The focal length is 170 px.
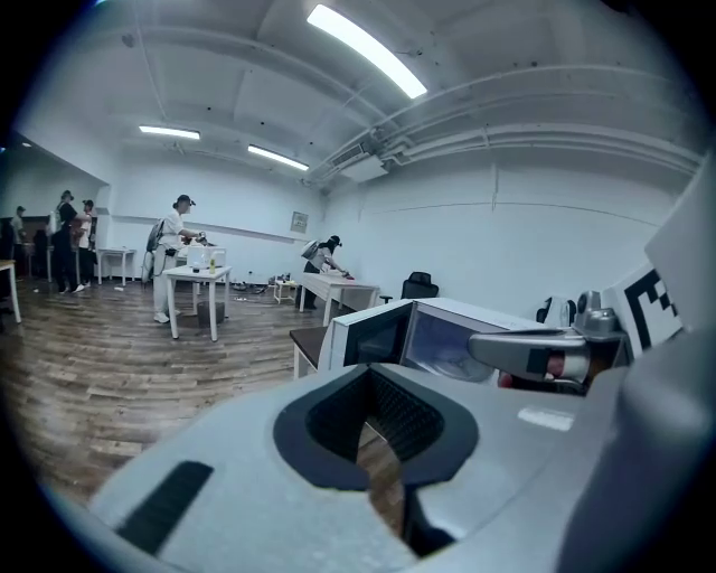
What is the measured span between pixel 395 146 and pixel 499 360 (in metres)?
3.059

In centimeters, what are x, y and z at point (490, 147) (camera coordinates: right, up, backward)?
(148.9, 158.8, -136.2)

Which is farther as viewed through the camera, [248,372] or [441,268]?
[441,268]

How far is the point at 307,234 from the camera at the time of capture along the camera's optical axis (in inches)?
184.79

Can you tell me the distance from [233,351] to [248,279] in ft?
10.188

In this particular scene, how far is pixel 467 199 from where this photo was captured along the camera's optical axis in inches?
77.35

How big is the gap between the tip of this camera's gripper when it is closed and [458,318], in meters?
0.405

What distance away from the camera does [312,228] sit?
475.6cm

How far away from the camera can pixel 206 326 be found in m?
1.709

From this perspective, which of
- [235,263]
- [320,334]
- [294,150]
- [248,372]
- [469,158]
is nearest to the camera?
[320,334]

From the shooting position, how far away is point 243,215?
11.476 ft

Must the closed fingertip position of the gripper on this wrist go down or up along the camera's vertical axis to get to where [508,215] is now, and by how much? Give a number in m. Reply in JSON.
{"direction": "up", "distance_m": 0.870}

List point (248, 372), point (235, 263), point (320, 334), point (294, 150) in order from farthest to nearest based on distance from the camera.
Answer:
point (235, 263)
point (294, 150)
point (248, 372)
point (320, 334)

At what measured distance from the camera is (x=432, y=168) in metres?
2.347

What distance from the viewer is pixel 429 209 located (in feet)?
7.869

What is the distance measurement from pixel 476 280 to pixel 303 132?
12.536 ft

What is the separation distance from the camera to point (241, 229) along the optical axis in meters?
3.570

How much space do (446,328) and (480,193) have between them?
227.7 cm

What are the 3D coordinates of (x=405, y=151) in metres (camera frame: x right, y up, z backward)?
(0.624, 1.910, -2.053)

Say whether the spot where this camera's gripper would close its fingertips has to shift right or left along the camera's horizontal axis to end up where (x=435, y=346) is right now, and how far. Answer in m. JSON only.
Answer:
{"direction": "right", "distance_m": 0.244}

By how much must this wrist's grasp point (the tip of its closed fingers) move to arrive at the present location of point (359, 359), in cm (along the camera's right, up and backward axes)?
(-1.3, -10.5, -22.3)

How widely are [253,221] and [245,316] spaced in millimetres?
2657

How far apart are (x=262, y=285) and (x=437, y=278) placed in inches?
165.05

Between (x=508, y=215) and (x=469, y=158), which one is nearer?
(x=508, y=215)

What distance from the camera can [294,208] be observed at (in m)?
4.279

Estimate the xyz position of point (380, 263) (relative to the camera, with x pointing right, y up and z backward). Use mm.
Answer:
(339, 364, -3057)

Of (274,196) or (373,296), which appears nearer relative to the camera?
(373,296)
